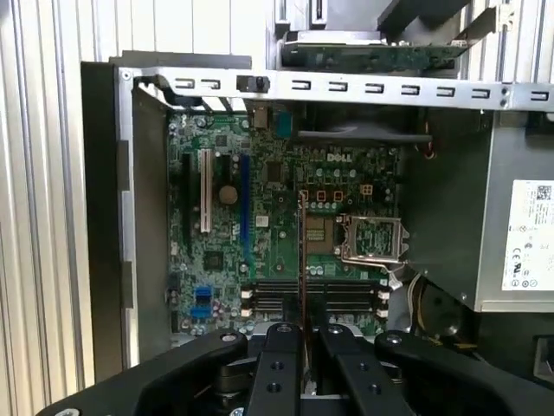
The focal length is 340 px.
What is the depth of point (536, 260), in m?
0.24
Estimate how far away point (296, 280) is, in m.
0.38
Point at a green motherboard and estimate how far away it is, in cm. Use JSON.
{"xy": [237, 177], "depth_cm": 36.5}
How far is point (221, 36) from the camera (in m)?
0.36
